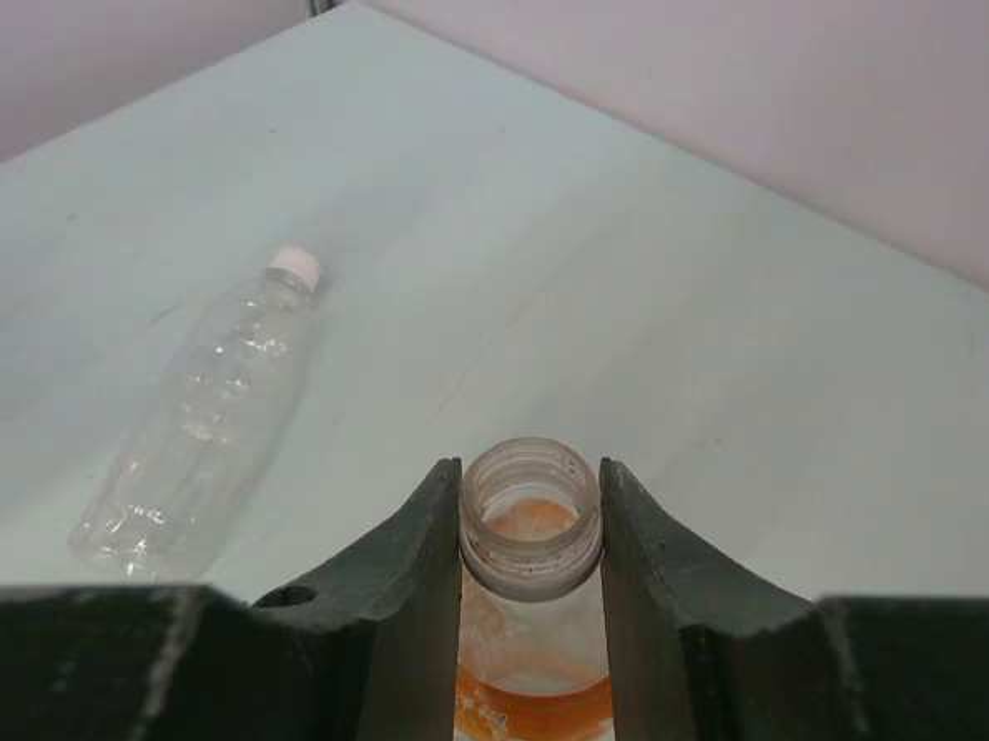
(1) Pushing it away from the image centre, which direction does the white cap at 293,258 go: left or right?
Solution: left
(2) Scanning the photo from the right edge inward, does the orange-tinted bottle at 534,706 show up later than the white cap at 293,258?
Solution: no
